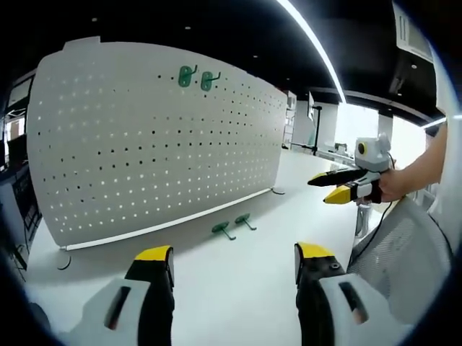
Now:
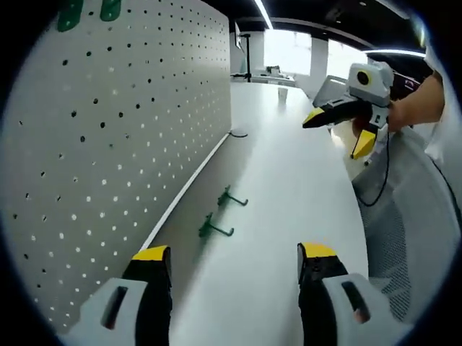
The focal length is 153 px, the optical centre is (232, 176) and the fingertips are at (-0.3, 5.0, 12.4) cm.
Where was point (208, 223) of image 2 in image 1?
[223, 228]
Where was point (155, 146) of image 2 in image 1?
[202, 172]
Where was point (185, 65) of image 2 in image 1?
[245, 128]
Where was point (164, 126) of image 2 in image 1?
[215, 163]
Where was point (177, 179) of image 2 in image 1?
[210, 199]
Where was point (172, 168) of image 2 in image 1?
[208, 191]
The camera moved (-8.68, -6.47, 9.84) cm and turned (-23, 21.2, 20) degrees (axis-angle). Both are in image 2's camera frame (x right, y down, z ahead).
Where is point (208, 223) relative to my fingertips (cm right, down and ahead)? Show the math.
Match in image 1: (223, 228)
Lens distortion: small
With the camera's turn undone = (223, 228) rotated by (23, -21.2, -20) degrees = (174, 177)
Shift in y = 177 - 223 = -46 px
Pixels from centre = 177 - 176 = 1 px
Depth = (focal length * move down - pixels from centre * move ahead) / shift = (153 * (-6.47) - 1 * 9.84) / (-46) = (-989.91 - 9.84) / (-46) = -999.75 / (-46) = 21.7 cm
Right of the camera: about -3.6 cm
Down from the camera: about 7.0 cm
From the fingertips = (right, down, depth) - fingertips = (-3.6, 7.0, 21.7) - (-0.3, 5.0, 12.4) = (-3.3, 2.0, 9.3) cm
Between the fingers? no
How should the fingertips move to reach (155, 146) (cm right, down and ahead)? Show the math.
Match in image 1: (202, 172)
Lens distortion: too large to triangulate
Estimated depth: about 18.6 cm
Right of the camera: about -10.5 cm
Down from the camera: about -4.0 cm
From the fingertips = (right, down, depth) - fingertips = (-10.5, -4.0, 18.6) - (-0.3, 5.0, 12.4) = (-10.2, -9.0, 6.2) cm
Between the fingers? no
